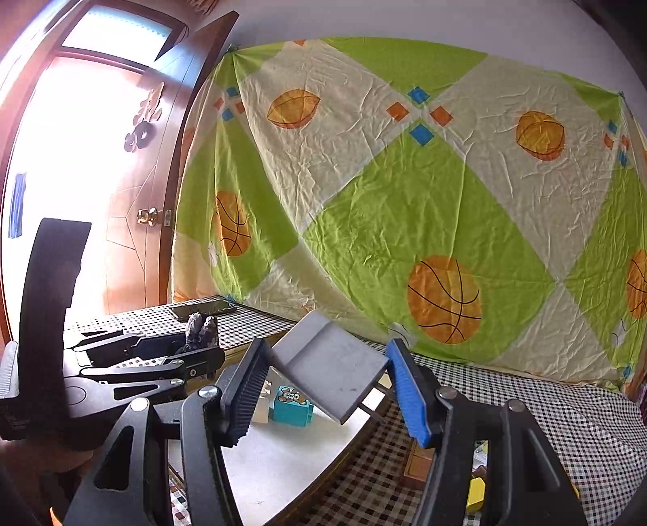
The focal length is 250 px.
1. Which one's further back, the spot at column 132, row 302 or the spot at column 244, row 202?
The spot at column 132, row 302.
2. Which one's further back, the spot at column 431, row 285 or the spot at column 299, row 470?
The spot at column 431, row 285.
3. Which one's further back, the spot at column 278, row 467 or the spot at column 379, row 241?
The spot at column 379, row 241.
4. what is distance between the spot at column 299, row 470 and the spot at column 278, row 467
0.7 inches.
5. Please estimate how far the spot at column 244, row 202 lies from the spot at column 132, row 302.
27.7 inches.
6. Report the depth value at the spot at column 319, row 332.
4.6 inches.
